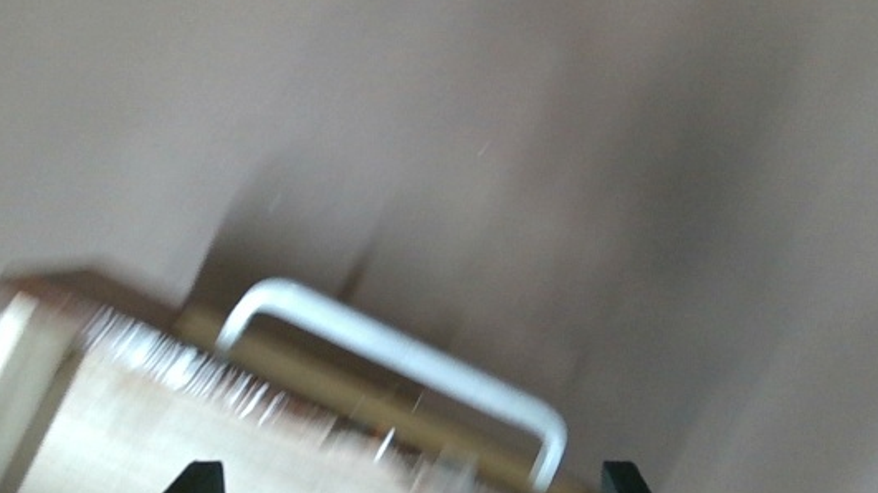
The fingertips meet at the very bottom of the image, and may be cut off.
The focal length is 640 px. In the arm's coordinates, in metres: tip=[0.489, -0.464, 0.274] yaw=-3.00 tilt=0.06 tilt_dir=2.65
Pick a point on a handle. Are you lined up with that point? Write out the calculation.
Handle: pixel (414, 363)
Spot straight below the gripper: (417, 286)
Offset right in the picture ≈ -0.001 m
Offset up in the picture ≈ -0.015 m
Picture right, in the arm's axes = (cos(yaw), sin(yaw)) = (cos(-3.00), sin(-3.00)) = (-0.990, -0.141)
Picture up, in the arm's axes = (-sin(yaw), cos(yaw)) = (0.141, -0.990)
Move = offset right × picture right + offset up × picture up = -0.001 × (-0.990, -0.141) + (-0.015) × (0.141, -0.990) = (-0.001, 0.015) m
Target = tip + move = (0.489, -0.464) + (-0.001, 0.015) = (0.488, -0.449) m
Distance to move = √((-0.001)² + 0.015²) = 0.015 m
Lined up (within 0.02 m)? 0.015 < 0.02, so yes
